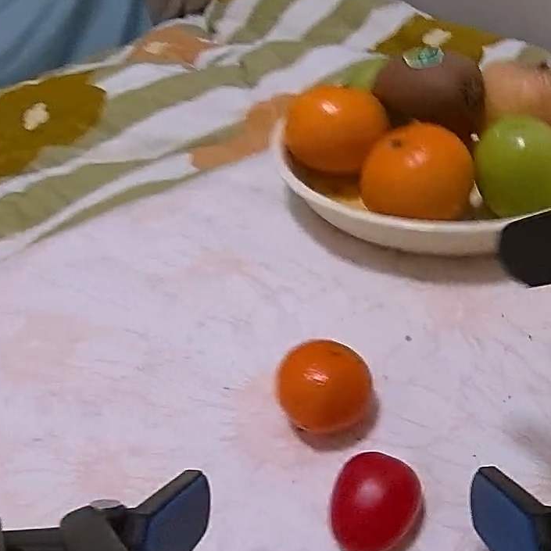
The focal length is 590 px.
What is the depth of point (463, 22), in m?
1.222
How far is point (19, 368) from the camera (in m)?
0.271
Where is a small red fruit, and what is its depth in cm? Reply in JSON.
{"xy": [374, 506], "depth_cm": 18.6}
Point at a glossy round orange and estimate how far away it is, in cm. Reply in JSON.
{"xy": [335, 124], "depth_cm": 30.1}
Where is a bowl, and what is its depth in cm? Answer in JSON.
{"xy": [409, 230], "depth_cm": 26.0}
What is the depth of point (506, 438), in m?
0.222
